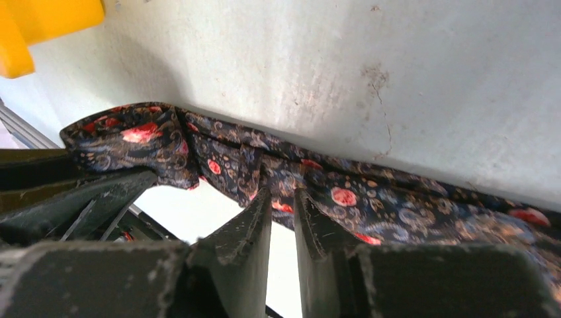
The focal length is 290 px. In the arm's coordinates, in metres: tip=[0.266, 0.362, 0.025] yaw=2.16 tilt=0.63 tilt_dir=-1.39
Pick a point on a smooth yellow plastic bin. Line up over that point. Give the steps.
Smooth yellow plastic bin: at (36, 20)
Spot straight below the gripper: (287, 187)
Gap right in the picture ~ -0.123 m
Gap up in the picture ~ 0.077 m
Picture right, in the arm's axes = (cos(yaw), sin(yaw)) = (cos(2.16), sin(2.16)) = (-0.556, 0.831)
Picture up, in the arm's axes = (-sin(yaw), cos(yaw)) = (-0.831, -0.556)
Move = gap right * picture right + gap up * picture up = -0.123 * (-0.556, 0.831) + 0.077 * (-0.831, -0.556) = (0.004, -0.145) m
Goal = tip + move = (0.266, 0.362) + (0.004, -0.145) = (0.270, 0.217) m
Distance to move = sqrt(0.004**2 + (-0.145)**2) = 0.145 m
Lined up already (within 0.02 m)? 0.145 >= 0.02, so no
